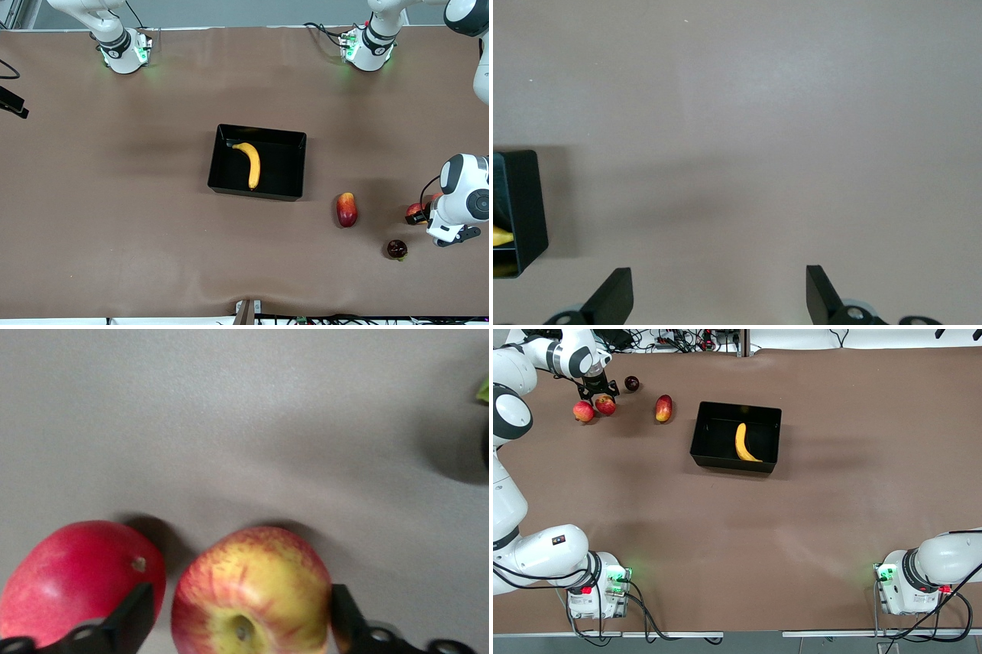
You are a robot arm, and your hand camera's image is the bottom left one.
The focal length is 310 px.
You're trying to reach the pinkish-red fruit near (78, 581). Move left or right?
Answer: Left.
